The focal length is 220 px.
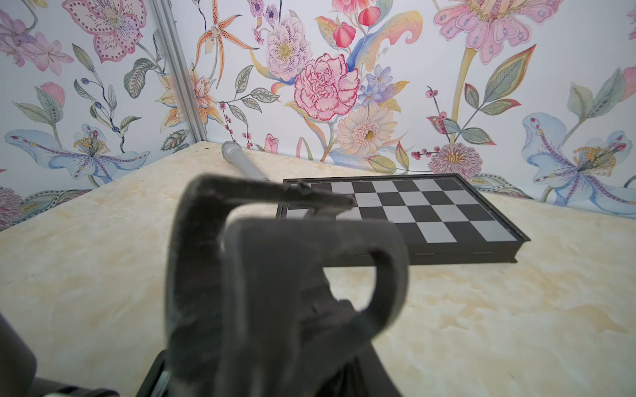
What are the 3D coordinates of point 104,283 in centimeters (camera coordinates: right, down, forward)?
(-27.1, 11.5, 29.3)

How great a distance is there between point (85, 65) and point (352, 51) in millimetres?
561

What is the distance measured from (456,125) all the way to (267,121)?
1.427 ft

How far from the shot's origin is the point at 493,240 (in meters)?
0.278

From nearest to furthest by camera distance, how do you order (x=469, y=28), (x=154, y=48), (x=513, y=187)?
(x=469, y=28) → (x=513, y=187) → (x=154, y=48)

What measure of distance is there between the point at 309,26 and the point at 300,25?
0.019m

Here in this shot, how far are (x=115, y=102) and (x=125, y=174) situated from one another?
0.166 meters

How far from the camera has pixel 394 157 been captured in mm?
502

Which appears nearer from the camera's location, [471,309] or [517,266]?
[471,309]

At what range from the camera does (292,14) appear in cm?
45.0

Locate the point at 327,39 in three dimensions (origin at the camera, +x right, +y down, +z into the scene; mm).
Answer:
(33, -281, 444)

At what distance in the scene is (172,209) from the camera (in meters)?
0.414

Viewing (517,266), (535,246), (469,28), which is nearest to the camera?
(517,266)

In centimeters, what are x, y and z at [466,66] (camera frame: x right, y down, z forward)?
(26.5, -19.7, 37.7)

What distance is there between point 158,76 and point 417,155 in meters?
0.686

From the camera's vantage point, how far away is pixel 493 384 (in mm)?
196

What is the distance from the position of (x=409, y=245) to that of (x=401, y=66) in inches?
12.41

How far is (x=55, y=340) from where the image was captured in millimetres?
239

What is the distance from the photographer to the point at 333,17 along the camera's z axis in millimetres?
422

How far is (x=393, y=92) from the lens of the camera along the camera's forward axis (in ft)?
1.444

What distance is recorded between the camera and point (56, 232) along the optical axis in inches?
14.91

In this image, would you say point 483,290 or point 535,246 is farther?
point 535,246

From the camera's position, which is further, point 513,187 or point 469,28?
point 513,187
